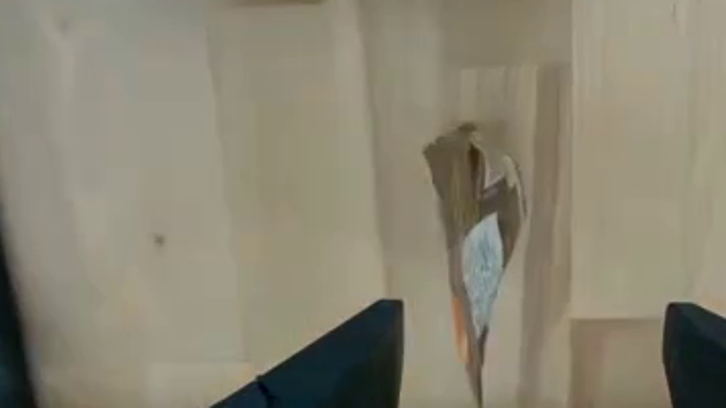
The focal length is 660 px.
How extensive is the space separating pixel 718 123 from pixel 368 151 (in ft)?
0.46

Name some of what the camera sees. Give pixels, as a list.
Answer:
- brown packet (476, 282)

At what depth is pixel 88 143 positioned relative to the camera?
28.8 centimetres

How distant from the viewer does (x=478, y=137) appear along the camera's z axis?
0.26 metres

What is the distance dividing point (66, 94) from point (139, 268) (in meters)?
0.07

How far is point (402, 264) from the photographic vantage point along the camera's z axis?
276mm

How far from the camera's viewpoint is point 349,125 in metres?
0.27

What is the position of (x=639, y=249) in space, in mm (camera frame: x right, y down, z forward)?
(113, 19, 256)

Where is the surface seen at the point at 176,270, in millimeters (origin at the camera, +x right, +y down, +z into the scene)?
(-77, 28, 294)

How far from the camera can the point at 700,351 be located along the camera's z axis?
0.275 feet

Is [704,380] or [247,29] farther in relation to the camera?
[247,29]

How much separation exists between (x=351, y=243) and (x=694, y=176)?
141mm

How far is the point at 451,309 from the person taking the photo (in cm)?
27.6

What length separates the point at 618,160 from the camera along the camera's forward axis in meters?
0.25

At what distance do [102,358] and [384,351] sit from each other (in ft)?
0.83

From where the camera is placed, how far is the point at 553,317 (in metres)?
0.27

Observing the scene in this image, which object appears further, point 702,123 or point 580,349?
point 580,349

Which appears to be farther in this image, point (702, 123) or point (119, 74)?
point (119, 74)
